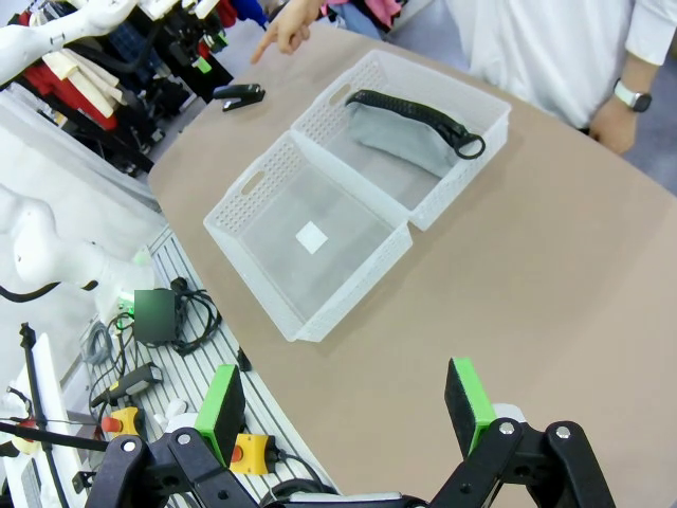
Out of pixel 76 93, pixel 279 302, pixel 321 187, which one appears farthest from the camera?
pixel 76 93

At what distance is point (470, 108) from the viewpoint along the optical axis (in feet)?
1.706

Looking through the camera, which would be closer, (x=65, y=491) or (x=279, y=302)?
(x=279, y=302)

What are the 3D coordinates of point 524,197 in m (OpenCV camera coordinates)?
(0.252, -0.087, 0.479)

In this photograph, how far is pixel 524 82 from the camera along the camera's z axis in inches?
21.75

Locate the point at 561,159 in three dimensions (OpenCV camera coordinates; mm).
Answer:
(316, -145, 472)

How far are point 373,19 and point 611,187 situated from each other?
2.029 metres

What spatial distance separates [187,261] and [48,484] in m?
0.758

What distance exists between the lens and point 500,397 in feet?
1.319

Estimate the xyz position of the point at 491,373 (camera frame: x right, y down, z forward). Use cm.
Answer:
(18.0, 13.2, 41.8)

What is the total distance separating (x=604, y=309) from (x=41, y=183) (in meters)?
2.041

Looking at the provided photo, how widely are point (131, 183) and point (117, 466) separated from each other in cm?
253.7

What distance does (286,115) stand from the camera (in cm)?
75.0

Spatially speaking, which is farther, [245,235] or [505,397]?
[245,235]

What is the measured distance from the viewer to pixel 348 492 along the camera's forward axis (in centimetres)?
43.1

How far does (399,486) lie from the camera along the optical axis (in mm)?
409

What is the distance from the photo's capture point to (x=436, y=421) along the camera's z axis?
0.424 metres

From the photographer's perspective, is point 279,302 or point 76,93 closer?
point 279,302

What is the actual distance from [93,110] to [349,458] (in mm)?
1948

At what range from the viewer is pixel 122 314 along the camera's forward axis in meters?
0.862

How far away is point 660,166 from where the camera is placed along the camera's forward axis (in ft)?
3.841

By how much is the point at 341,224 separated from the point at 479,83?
0.340m

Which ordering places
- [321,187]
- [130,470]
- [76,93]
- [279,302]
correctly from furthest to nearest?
[76,93] > [321,187] > [279,302] > [130,470]
